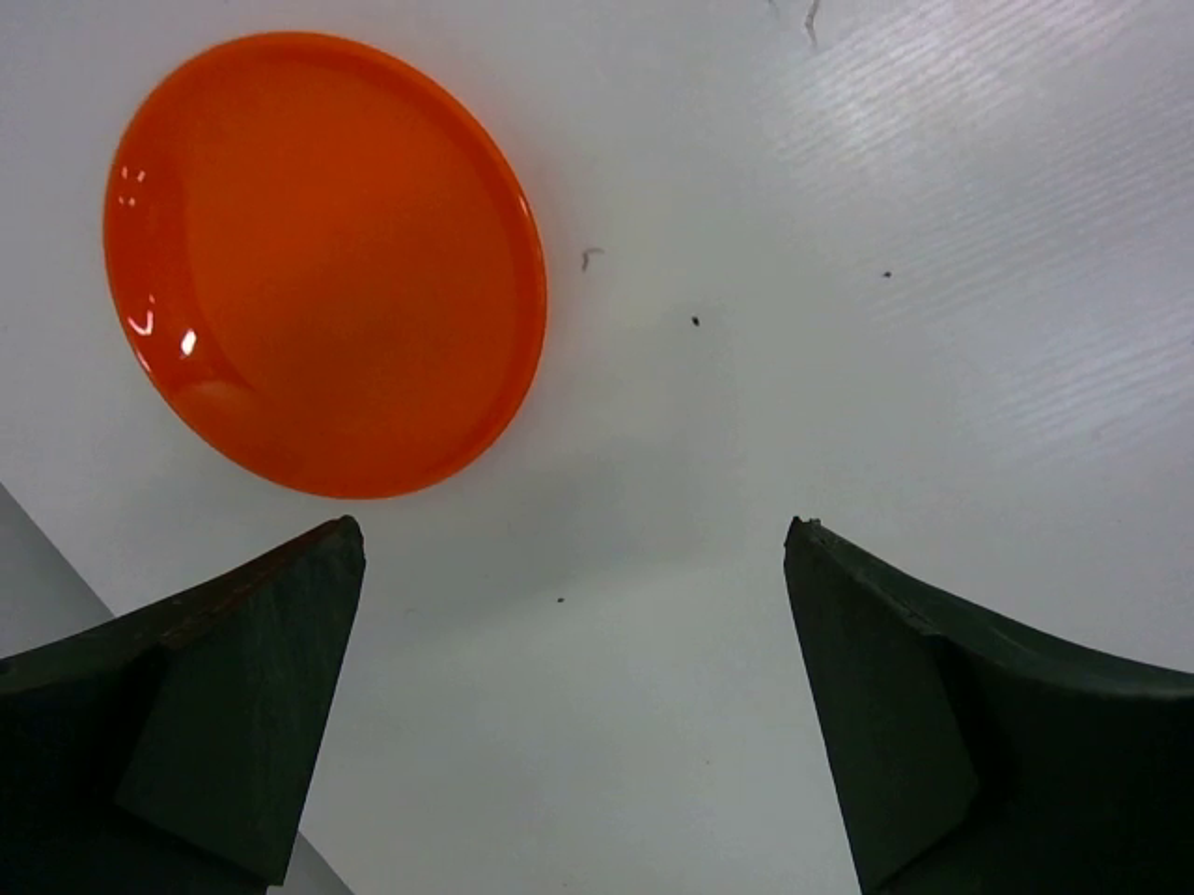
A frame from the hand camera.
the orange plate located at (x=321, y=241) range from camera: 0.24 m
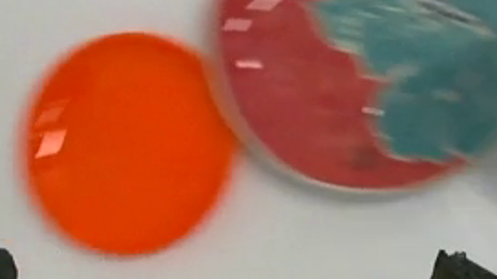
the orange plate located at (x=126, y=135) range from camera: 0.49 m
